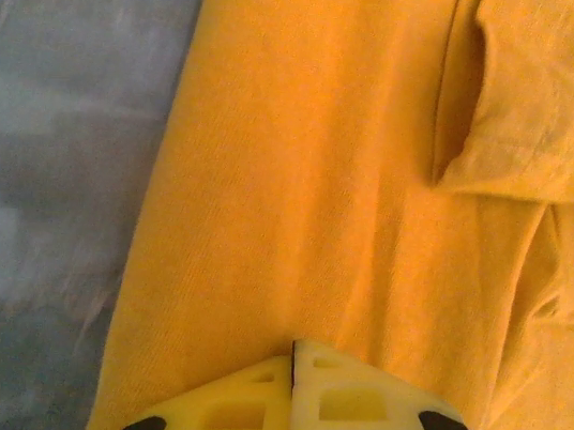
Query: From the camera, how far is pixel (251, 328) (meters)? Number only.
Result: 0.082
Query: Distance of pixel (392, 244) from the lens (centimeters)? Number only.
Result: 9.6
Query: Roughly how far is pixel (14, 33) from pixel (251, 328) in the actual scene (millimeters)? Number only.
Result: 66
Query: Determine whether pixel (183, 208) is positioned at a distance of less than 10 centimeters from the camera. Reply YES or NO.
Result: YES
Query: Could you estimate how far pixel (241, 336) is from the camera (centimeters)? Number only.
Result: 8.1
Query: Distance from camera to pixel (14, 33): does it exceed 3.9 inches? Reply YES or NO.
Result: NO
